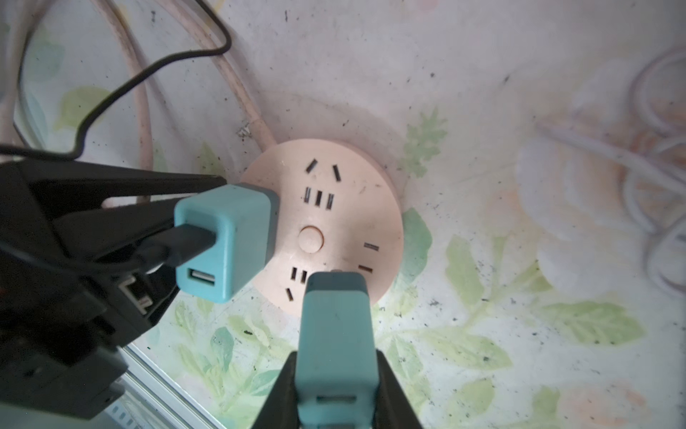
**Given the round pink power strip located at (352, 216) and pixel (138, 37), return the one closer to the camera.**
The round pink power strip located at (352, 216).

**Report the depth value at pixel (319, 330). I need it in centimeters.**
8.2 centimeters.

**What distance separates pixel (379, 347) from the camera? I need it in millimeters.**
180 millimeters.

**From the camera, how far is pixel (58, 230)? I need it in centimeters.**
8.4 centimeters.

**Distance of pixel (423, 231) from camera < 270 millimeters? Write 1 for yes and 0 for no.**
1

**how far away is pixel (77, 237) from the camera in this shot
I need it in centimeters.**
8.5 centimeters.

